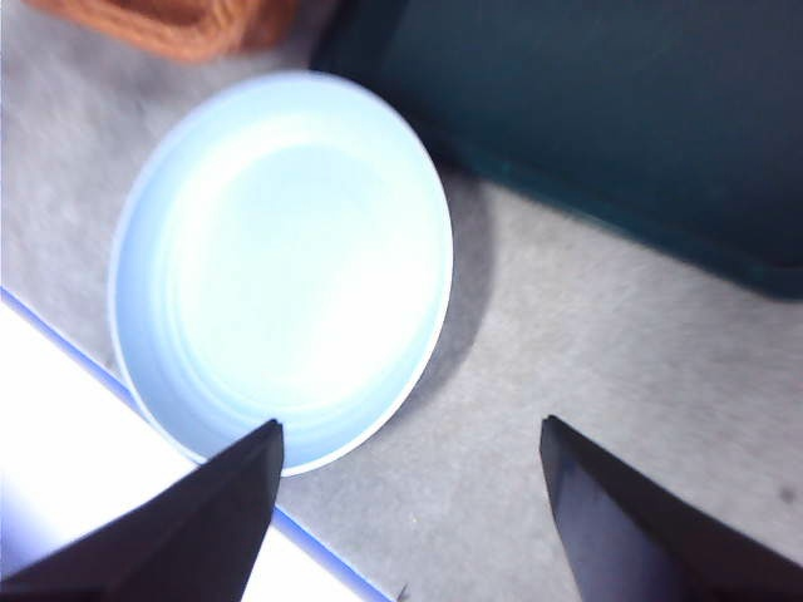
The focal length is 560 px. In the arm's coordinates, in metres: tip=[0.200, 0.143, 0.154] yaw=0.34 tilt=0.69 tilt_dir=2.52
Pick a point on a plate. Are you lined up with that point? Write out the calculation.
Plate: pixel (282, 269)
Going straight down, the gripper lands at: (544, 419)
Gap right in the image ≈ -0.135 m
Gap up in the image ≈ 0.076 m
Image right, in the arm's axes = (cos(yaw), sin(yaw)) = (cos(0.34), sin(0.34)) = (0.943, 0.333)
Image up, in the arm's axes = (-sin(yaw), cos(yaw)) = (-0.333, 0.943)
Move = gap right · image right + gap up · image up = -0.135 · (0.943, 0.333) + 0.076 · (-0.333, 0.943) = (-0.153, 0.027) m
Goal = tip + move = (0.200, 0.143) + (-0.153, 0.027) = (0.047, 0.170) m
Length of the move = √((-0.153)² + 0.027²) = 0.155 m
Lined up (within 0.02 m)? 0.155 ≥ 0.02, so no
